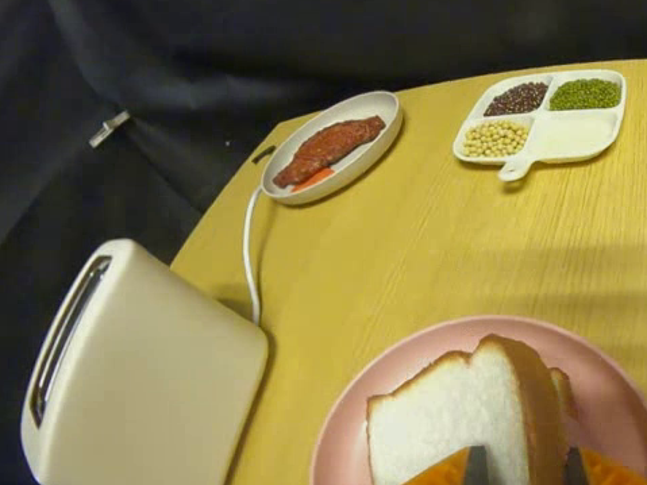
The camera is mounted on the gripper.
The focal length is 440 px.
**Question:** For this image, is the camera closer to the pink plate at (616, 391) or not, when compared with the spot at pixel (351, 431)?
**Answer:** yes

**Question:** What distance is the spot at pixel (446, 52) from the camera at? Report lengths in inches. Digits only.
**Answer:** 22.4

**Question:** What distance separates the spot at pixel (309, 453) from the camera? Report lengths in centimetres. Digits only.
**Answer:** 28.3

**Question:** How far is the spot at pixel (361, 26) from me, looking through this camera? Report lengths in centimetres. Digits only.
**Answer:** 60.1

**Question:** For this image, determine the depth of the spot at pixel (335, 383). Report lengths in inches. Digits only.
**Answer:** 12.2

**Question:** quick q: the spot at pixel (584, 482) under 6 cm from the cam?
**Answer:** no

